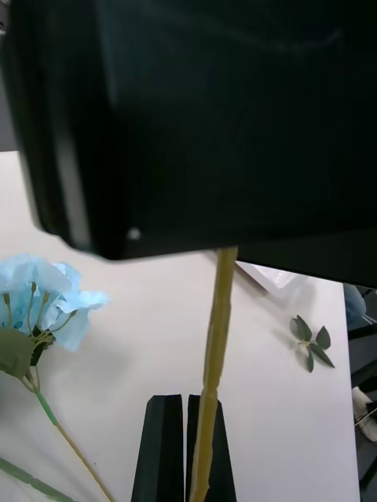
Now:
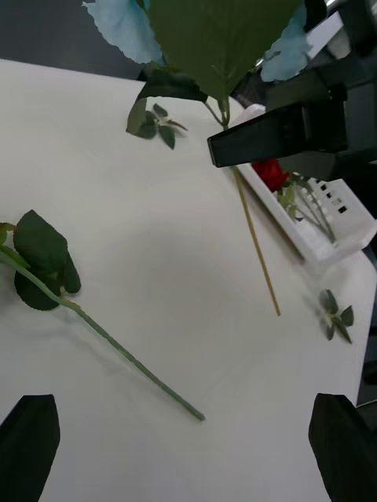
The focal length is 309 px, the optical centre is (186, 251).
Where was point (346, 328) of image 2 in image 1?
[325, 351]
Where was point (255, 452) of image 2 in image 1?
out of view
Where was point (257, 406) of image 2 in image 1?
[245, 485]
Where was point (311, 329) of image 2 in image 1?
[288, 366]
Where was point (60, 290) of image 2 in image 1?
out of view
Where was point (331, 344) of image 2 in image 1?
[313, 376]
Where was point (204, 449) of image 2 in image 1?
out of view
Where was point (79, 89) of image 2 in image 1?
out of view
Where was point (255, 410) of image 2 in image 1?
[245, 491]
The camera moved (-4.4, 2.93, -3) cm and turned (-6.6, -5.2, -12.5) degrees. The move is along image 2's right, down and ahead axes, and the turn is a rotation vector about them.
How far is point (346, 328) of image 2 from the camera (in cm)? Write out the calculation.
In image 1: (325, 351)
Lens distortion: small
Without the rotation = (325, 351) rotated by (6.6, 5.2, 12.5) degrees = (332, 347)
Shift in y = 347 − 328 = 19 px
Pixels from centre = 347 − 251 = 96 px
Depth = (focal length × move down − pixels from centre × move ahead) / shift = (309 × 2.93 − 96 × (-3)) / 19 = (905.37 − (-288)) / 19 = 1193.37 / 19 = 62.8 cm
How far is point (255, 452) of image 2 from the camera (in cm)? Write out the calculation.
In image 1: out of view, so can't triangulate
Depth ≈ 33.0 cm
